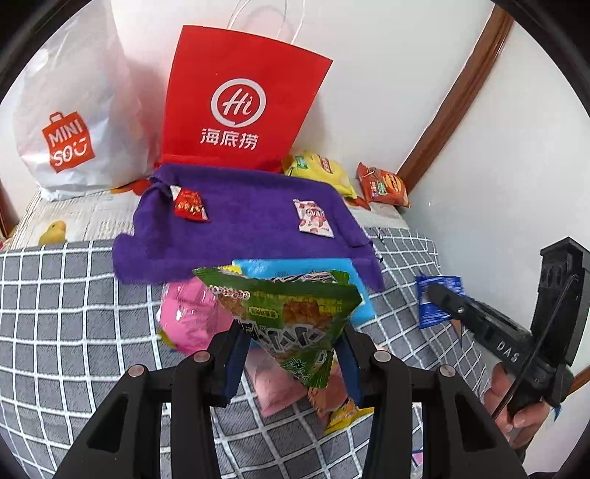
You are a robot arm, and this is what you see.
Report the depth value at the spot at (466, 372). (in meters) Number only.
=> 0.313
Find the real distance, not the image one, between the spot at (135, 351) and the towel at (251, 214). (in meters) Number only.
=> 0.265
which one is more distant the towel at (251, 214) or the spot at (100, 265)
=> towel at (251, 214)
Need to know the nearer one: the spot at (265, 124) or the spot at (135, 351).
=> spot at (135, 351)
